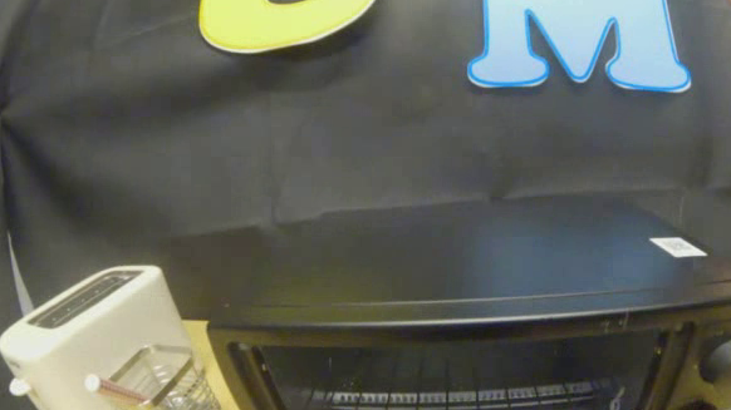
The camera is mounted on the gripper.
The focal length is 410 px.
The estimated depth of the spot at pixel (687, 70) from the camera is 0.431 m.
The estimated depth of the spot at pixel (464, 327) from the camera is 0.178 m.
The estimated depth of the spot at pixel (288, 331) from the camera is 0.200 m.
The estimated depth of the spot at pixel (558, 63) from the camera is 0.481 m.
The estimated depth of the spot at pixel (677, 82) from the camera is 0.441 m.
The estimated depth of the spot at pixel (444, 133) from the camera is 0.528 m.
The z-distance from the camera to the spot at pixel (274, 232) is 0.583 m.
